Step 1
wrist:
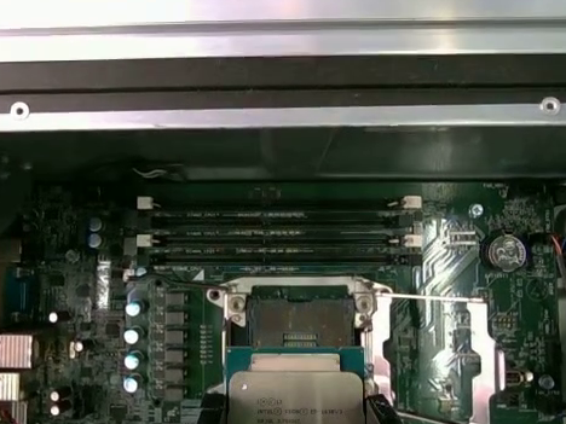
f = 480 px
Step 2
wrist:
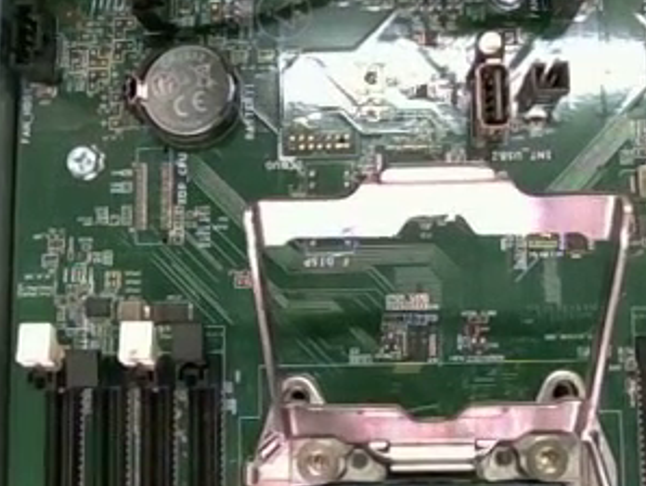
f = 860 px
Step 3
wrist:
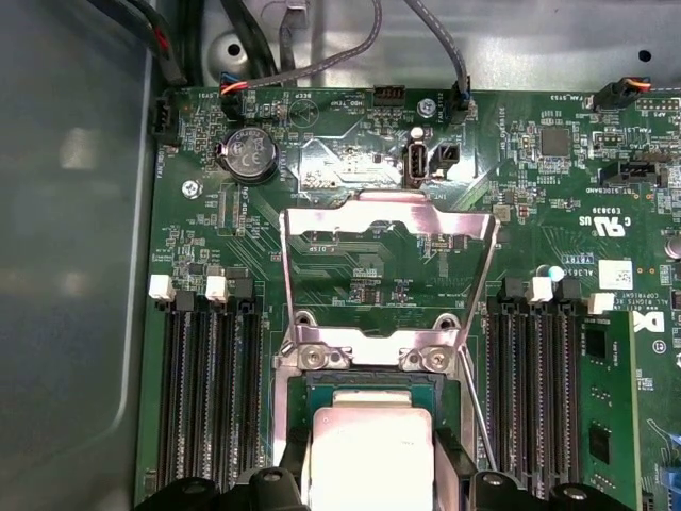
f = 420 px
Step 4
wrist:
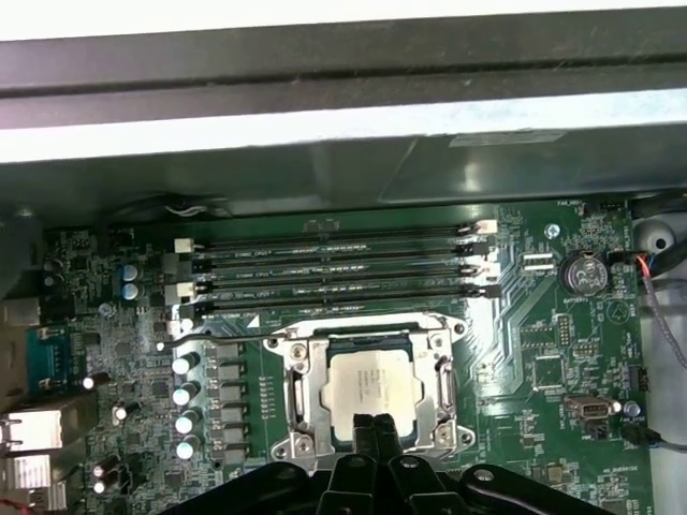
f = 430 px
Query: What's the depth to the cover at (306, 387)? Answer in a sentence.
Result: The photo places the cover at (306, 387) at a depth of 0.206 m.
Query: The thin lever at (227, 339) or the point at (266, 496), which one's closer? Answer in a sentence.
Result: Looking at the point at (266, 496) and the thin lever at (227, 339), what sits nearer the lens is the point at (266, 496).
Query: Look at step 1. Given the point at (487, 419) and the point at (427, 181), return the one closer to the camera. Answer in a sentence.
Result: Depth-wise, of the point at (487, 419) and the point at (427, 181), the nearer is the point at (487, 419).
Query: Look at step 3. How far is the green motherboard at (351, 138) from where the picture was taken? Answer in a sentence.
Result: The depth at the green motherboard at (351, 138) is 0.172 m.
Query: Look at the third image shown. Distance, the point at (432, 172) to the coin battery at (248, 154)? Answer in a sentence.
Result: In the real scene, the point at (432, 172) and the coin battery at (248, 154) are separated by 0.074 m, point to point.
